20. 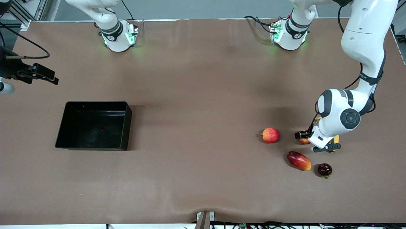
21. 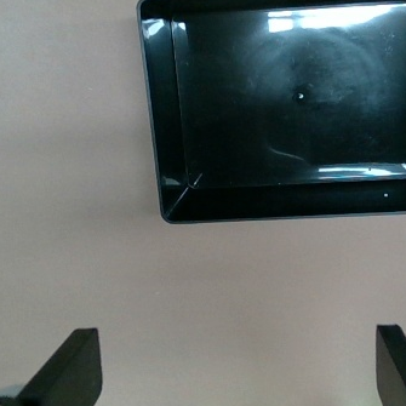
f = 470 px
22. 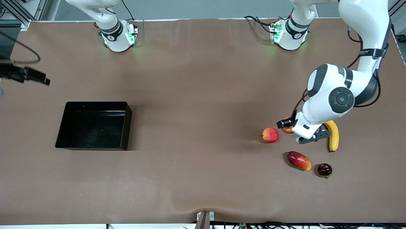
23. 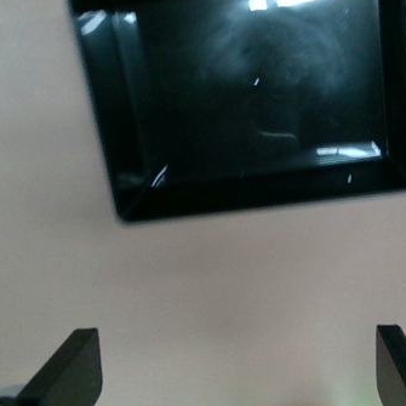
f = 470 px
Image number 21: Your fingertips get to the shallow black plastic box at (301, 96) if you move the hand 5.4cm to the right, 9.5cm up and 42.9cm forward.
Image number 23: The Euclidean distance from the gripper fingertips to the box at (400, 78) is 38.6cm.
